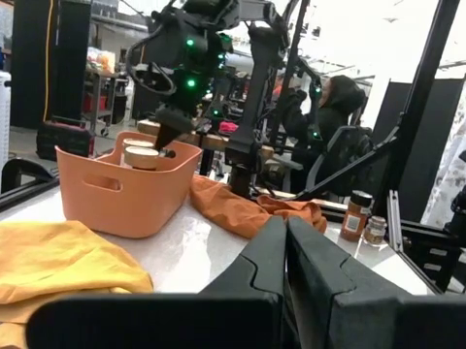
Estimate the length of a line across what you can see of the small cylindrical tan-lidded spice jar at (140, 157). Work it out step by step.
Actual size ~ 5.5 cm
Endpoints: (125, 156), (156, 160)
Size in the image = sqrt((156 - 125)**2 + (160 - 156)**2) = 31 px
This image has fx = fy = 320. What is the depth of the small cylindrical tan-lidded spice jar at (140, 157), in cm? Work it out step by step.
Depth = focal length * actual size / size in the image = 320 * 5.5 / 31 = 56.8 cm
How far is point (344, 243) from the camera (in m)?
0.67
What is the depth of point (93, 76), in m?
4.25
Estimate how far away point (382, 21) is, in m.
4.30
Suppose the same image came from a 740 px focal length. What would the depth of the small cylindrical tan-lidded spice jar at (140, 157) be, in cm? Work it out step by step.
Depth = focal length * actual size / size in the image = 740 * 5.5 / 31 = 131.3 cm
